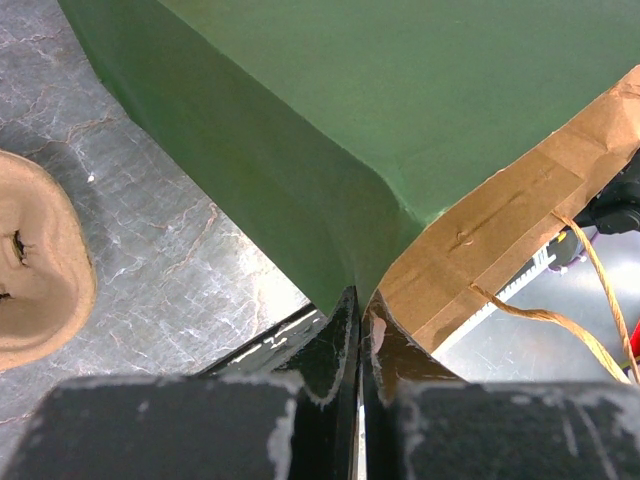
Operator: Can you tell how far the point at (301, 98) is from the camera? Tell me briefly.
Robot: 10.2 centimeters or so.
Operator: Can you tell how far the point at (50, 351) is from the camera? Tell me briefly.
Robot: 23.2 centimeters or so.
Operator: Can you tell how far the point at (108, 369) is from the camera? Tell me briefly.
Robot: 31.6 centimeters or so.
Operator: Can you tell how far the point at (68, 57) is from the camera? Tell me briefly.
Robot: 28.7 centimeters or so.
Operator: Can you tell how far the point at (111, 155) is from the camera? Tell me briefly.
Robot: 30.3 centimeters or so.
